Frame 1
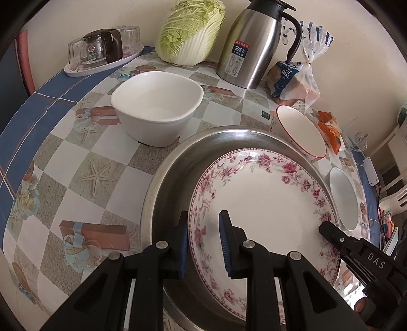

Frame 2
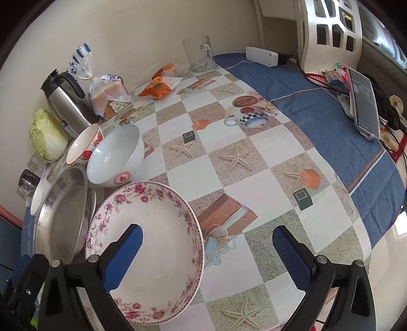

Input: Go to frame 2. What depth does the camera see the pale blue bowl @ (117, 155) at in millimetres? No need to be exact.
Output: About 248 mm from the camera.
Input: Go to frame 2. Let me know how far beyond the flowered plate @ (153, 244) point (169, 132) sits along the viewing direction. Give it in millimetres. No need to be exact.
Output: Close to 102 mm.
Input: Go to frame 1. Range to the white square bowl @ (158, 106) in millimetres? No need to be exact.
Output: It's roughly 238 mm from the lens.
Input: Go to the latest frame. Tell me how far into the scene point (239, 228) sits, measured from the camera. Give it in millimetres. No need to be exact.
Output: Somewhere near 167 mm.
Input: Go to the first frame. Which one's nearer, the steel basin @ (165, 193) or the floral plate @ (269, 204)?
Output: That would be the steel basin.
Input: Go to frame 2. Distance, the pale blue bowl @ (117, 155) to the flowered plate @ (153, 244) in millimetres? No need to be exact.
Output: Approximately 172 mm.
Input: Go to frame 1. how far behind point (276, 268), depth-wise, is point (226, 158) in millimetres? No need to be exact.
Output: Roughly 89 mm farther from the camera.
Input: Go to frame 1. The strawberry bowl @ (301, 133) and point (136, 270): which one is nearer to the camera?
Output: Point (136, 270) is closest.
